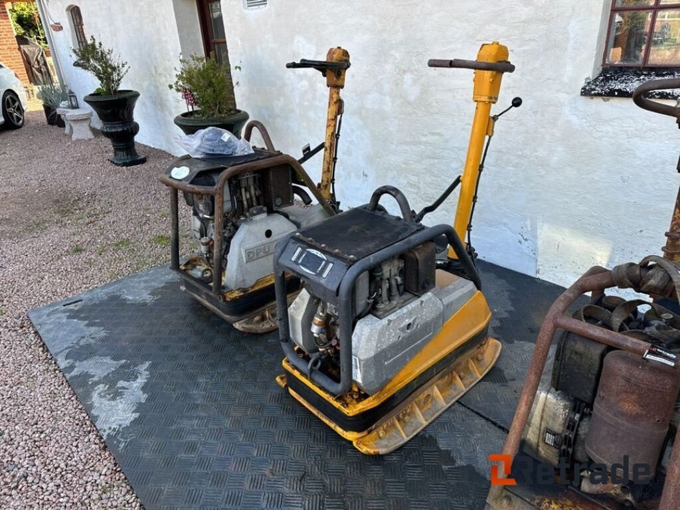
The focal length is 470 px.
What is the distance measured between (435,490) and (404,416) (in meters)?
0.33

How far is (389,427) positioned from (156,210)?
12.7 feet

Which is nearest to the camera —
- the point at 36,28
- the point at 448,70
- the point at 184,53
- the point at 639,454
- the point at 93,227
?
the point at 639,454

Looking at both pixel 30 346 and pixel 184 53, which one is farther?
pixel 184 53

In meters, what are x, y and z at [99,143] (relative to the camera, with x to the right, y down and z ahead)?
(-4.05, -1.87, 7.83)

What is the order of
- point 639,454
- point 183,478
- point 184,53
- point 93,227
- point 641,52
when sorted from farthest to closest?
point 184,53, point 93,227, point 641,52, point 183,478, point 639,454

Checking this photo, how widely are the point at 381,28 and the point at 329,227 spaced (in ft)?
7.49

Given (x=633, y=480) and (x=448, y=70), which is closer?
(x=633, y=480)

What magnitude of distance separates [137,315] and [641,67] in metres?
3.31

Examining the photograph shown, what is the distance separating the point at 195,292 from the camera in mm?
2977

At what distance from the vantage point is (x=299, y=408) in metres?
2.25

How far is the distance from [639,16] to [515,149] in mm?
912

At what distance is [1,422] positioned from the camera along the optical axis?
2.30 meters

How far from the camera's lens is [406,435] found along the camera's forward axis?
2.01 metres

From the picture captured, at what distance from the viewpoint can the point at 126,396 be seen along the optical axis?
2.38 m

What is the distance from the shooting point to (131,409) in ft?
7.52

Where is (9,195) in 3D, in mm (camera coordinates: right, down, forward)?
(-3971, -714, 5598)

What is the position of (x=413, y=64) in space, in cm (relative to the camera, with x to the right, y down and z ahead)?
(54, -139, 340)

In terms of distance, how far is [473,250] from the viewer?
2.73 meters

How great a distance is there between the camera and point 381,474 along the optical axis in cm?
189

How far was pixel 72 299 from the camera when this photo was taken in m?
3.26

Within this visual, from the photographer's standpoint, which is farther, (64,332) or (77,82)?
(77,82)

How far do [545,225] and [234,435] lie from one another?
2.27 metres
